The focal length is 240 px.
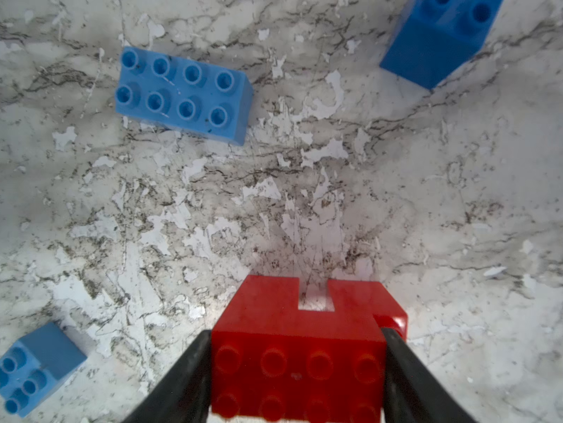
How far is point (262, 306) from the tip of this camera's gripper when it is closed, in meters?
0.018

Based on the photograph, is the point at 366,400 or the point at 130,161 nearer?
the point at 366,400

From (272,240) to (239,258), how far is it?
0.023 metres

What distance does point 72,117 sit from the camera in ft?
0.480

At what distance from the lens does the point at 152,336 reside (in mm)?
152

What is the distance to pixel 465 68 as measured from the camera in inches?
4.96

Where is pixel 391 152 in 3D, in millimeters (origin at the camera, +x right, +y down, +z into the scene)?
(63, -31, 132)

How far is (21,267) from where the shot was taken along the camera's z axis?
0.512 ft

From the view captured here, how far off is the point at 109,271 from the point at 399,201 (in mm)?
180

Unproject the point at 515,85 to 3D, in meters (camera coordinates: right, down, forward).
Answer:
(0.128, -0.064, 0.124)

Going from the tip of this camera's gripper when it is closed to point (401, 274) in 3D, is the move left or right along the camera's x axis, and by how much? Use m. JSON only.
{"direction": "right", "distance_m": 0.066}

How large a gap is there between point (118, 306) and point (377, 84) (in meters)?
0.199

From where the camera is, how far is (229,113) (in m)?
0.119

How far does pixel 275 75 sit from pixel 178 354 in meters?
0.168

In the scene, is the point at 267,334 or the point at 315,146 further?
the point at 315,146

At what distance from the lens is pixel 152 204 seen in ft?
0.479

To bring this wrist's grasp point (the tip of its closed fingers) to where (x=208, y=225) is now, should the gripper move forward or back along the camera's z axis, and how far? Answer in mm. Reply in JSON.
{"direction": "forward", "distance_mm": 49}

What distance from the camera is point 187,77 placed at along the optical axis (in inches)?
4.63

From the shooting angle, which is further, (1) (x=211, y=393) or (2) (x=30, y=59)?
(2) (x=30, y=59)

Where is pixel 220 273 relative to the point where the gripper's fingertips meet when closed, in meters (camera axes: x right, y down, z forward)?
(-0.041, -0.015, 0.050)

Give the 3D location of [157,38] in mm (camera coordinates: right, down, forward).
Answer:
(-71, -93, 139)

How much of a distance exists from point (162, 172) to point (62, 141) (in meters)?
0.064

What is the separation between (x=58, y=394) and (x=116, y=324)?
61mm

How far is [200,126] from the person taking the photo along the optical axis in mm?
121

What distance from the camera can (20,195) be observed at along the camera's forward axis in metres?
0.153
